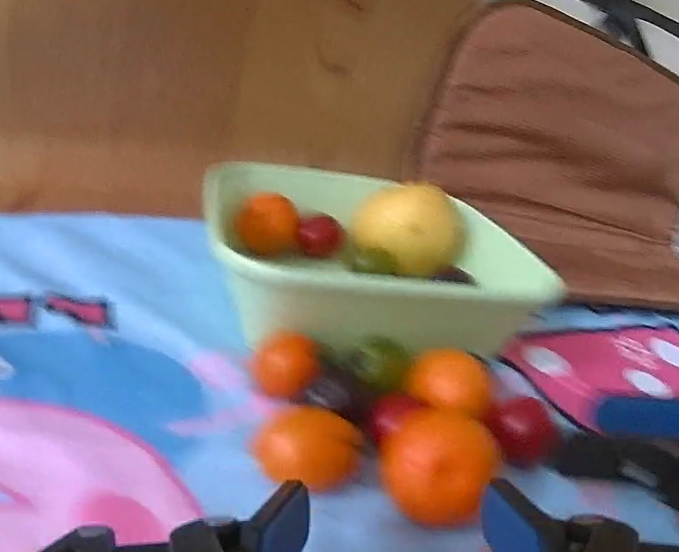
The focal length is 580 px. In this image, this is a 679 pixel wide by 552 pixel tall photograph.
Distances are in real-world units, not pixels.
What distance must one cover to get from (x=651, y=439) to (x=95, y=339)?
0.770 ft

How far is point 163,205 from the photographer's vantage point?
0.430 m

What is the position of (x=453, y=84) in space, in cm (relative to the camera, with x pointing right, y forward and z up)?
(9.2, 46.7, 16.5)

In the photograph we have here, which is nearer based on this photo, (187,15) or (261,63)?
(187,15)

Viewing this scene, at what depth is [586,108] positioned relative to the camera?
1.659ft

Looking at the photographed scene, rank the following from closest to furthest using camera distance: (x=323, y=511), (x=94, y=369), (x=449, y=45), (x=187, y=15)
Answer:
(x=323, y=511), (x=94, y=369), (x=187, y=15), (x=449, y=45)

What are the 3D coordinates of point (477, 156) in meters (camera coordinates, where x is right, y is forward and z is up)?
(0.121, 0.501, 0.109)

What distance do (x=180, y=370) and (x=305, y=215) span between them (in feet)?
0.545

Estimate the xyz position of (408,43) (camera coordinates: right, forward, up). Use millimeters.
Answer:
(52, 446, 191)

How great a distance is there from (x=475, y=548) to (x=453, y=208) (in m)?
0.218

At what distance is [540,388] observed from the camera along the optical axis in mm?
285

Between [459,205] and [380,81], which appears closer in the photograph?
[459,205]

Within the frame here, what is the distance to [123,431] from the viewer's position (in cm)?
20.3

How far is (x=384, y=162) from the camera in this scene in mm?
499

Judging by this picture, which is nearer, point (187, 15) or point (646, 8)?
point (187, 15)

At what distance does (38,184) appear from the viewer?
390mm

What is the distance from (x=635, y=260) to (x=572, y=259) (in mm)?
114

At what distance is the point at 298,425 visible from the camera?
191 millimetres

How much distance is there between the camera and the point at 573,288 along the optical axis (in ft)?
1.311

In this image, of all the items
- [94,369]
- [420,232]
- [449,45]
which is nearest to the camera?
[94,369]

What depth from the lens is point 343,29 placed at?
1.390 feet

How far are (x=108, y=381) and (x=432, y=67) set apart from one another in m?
0.365

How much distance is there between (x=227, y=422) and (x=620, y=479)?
149mm
